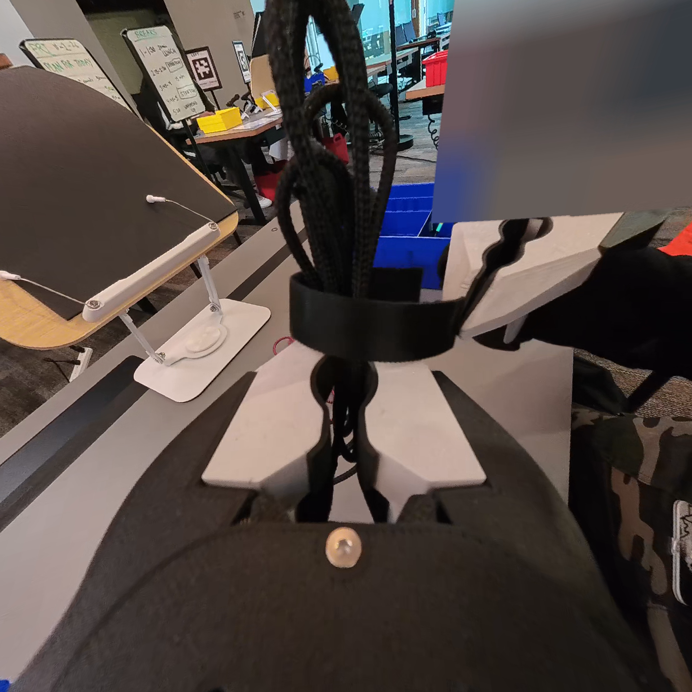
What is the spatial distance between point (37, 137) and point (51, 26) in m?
6.33

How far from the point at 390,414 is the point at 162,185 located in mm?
526

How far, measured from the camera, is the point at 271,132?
7.274ft

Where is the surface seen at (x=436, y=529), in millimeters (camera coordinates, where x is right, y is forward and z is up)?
(16, 51, -32)

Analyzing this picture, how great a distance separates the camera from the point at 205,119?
2.26 m

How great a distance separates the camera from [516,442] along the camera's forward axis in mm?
72

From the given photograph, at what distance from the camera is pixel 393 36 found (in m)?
2.97

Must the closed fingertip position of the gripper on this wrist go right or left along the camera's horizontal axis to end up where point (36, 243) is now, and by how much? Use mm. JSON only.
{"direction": "left", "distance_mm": 364}

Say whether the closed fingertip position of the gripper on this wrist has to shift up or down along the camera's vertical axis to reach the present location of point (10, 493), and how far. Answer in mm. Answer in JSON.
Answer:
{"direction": "down", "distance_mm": 217}

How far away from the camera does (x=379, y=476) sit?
0.07 meters

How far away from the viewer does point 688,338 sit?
25.1 cm

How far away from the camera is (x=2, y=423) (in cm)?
154.0

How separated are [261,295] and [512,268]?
0.56m

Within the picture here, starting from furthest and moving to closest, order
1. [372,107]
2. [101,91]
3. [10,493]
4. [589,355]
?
[101,91], [589,355], [10,493], [372,107]

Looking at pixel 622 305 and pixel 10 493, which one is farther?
pixel 10 493

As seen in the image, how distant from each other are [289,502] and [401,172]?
343.6cm

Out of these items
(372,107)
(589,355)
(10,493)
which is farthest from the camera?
(589,355)

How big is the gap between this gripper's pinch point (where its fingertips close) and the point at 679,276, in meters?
0.28

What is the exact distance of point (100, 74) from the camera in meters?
1.21

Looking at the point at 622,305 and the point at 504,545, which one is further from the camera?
the point at 622,305

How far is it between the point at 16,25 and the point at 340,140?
3.43 m

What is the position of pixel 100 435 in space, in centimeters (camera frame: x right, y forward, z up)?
(-36.9, 43.6, -13.5)

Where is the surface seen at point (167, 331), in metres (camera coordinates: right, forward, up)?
(-0.362, 0.587, 0.029)

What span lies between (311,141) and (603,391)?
0.71 meters

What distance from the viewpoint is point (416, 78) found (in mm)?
4955

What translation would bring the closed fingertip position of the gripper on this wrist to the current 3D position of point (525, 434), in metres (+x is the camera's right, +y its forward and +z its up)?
(0.196, 0.165, -0.111)

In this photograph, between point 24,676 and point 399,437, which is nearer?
point 24,676
